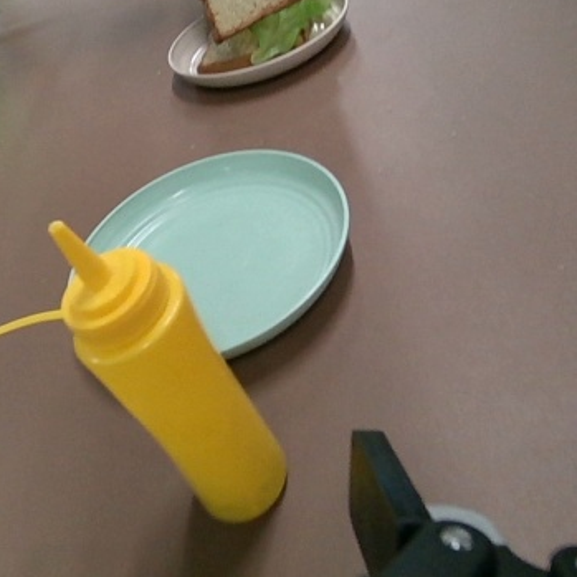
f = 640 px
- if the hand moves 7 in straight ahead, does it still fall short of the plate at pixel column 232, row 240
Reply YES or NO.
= YES.
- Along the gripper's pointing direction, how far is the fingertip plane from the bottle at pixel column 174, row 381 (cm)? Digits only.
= 6.8
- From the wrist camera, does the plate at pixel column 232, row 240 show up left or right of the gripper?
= right
